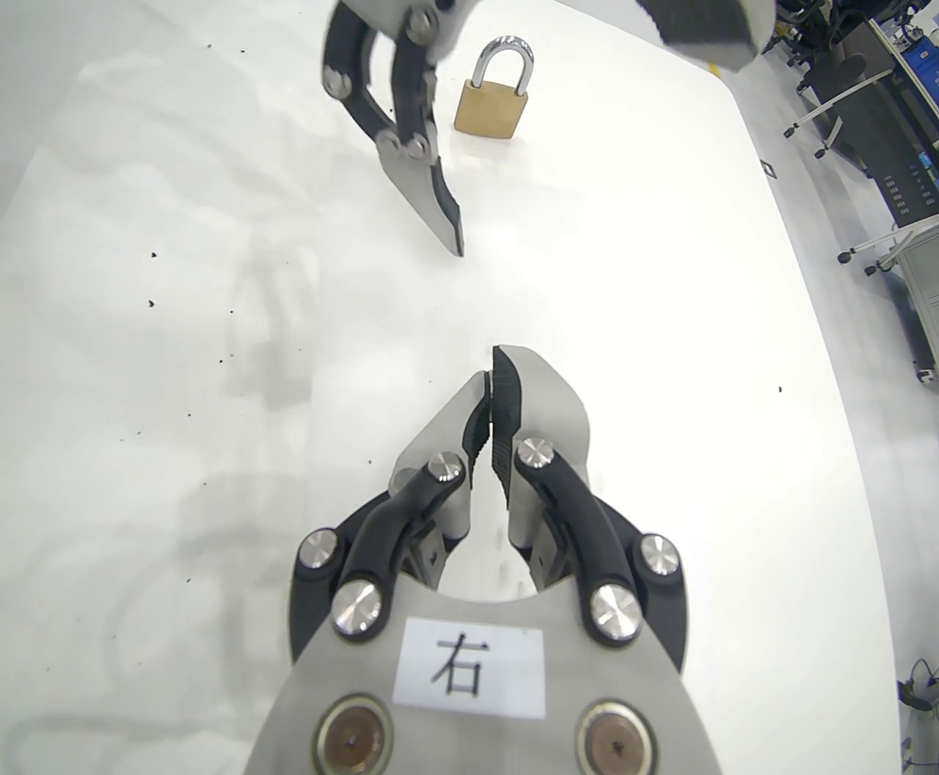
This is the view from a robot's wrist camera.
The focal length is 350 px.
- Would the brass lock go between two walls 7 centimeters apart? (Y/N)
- Y
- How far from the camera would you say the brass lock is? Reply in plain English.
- 24.0 centimeters.
